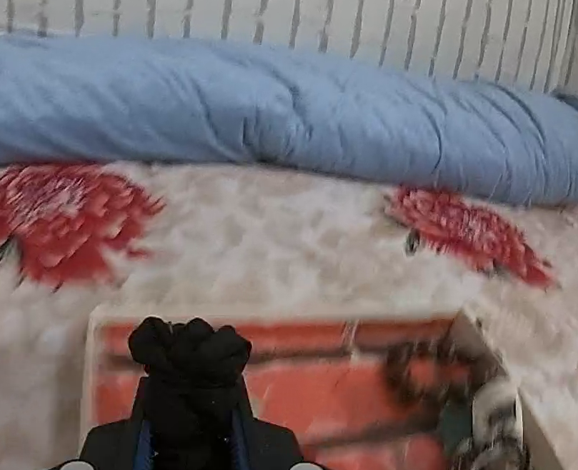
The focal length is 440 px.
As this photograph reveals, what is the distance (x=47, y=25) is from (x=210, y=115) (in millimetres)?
556

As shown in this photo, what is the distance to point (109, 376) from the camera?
0.278 m

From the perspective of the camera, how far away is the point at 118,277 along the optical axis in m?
0.381

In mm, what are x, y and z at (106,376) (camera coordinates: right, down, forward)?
(-125, 98, 276)

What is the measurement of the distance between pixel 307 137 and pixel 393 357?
0.378m

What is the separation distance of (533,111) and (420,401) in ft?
2.574

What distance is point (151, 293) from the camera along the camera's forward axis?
36.9cm

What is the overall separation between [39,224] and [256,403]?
0.982ft

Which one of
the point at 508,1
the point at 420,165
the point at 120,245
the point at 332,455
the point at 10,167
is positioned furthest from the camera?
the point at 508,1

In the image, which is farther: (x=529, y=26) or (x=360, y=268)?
(x=529, y=26)

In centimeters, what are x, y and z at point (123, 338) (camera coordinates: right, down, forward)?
(-12.0, 7.6, 30.0)

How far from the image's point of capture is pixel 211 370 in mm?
106

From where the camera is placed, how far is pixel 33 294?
32.9 cm

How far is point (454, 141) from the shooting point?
730 millimetres

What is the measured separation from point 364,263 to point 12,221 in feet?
1.281

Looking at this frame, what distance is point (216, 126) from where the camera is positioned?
0.604 meters

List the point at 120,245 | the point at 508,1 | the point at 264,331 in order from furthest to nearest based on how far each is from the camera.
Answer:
1. the point at 508,1
2. the point at 120,245
3. the point at 264,331

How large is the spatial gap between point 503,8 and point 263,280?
3.906 feet

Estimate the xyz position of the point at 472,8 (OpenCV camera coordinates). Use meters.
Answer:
(0.551, -0.639, 1.060)

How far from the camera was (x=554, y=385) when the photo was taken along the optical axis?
15.20 inches

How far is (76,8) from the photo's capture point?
80.8 centimetres

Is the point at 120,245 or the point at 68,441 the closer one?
the point at 68,441

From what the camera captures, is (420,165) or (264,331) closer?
(264,331)
